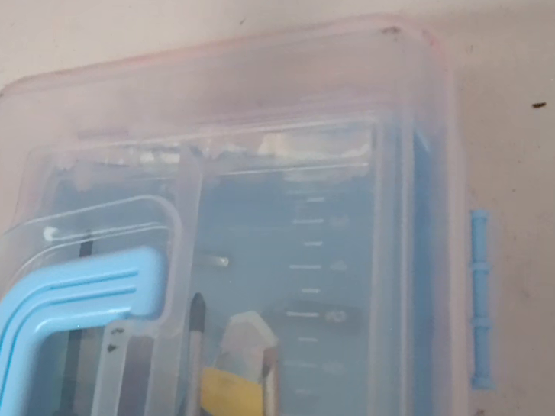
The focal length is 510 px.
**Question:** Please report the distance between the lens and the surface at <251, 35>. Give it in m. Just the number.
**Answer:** 0.316

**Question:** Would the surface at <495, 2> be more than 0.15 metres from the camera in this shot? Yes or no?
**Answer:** Yes.

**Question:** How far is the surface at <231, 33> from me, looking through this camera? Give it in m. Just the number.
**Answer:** 0.321

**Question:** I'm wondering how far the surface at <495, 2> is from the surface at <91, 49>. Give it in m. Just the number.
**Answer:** 0.225

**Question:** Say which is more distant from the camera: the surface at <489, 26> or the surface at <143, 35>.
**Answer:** surface at <143, 35>

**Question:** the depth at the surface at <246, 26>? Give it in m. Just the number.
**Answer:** 0.321

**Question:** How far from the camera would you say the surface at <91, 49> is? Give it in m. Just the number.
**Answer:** 0.340

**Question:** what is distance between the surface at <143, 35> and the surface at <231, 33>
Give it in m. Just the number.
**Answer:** 0.060

